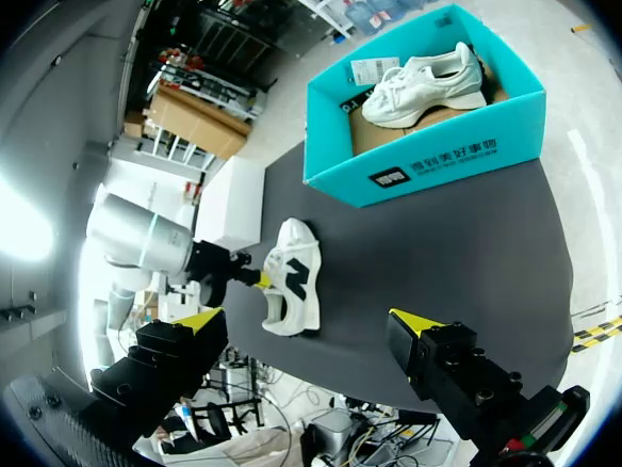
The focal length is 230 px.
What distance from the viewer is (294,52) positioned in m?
2.535

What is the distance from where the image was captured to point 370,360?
38.0 cm

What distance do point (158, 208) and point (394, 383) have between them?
16.320 feet

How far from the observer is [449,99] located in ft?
1.004

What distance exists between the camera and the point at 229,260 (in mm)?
401

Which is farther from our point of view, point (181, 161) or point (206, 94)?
point (181, 161)

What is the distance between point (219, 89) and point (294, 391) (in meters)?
3.909

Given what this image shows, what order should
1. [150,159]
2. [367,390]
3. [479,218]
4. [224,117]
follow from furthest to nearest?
[150,159] → [224,117] → [367,390] → [479,218]

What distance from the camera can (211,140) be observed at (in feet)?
10.597

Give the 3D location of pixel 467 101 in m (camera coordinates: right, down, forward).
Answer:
(0.287, -0.240, 0.286)

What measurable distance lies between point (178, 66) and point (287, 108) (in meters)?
1.840

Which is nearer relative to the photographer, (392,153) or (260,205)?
(392,153)

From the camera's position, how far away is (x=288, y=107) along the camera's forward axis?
2.498m

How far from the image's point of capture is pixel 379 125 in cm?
43.7

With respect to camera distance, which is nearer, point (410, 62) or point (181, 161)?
point (410, 62)

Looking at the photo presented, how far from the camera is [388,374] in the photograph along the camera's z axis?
13.52 inches

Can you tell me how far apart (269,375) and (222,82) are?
390.8cm

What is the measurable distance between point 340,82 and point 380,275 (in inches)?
17.32

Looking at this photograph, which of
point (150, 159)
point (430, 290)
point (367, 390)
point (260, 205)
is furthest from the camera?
point (150, 159)

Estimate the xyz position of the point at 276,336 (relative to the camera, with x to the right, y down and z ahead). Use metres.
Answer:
(-0.100, 0.298, 0.602)

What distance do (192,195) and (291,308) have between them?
4.950 metres

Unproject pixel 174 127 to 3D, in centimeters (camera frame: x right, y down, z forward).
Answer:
(-224.0, -174.2, 290.9)

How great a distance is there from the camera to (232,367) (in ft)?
5.774
